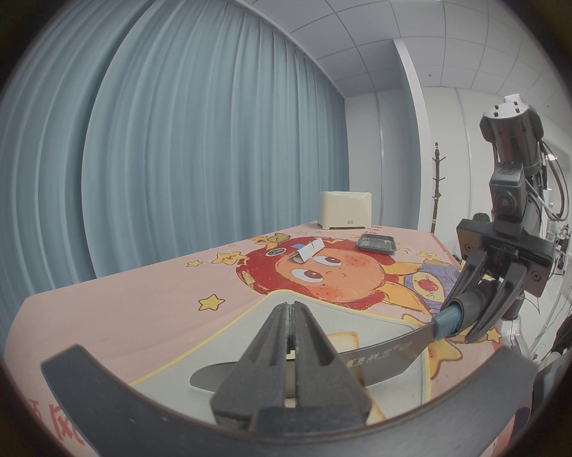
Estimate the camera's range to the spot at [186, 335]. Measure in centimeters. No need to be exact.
13 centimeters from the camera.
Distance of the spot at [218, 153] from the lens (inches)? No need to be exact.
Roughly 34 inches from the viewpoint.
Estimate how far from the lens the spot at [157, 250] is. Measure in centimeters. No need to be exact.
Maybe 67 centimeters.
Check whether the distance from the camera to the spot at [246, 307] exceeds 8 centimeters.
yes
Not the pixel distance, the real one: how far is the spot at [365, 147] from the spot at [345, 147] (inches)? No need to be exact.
I'd say 15 inches.
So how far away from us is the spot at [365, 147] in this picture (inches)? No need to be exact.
Maybe 98 inches.
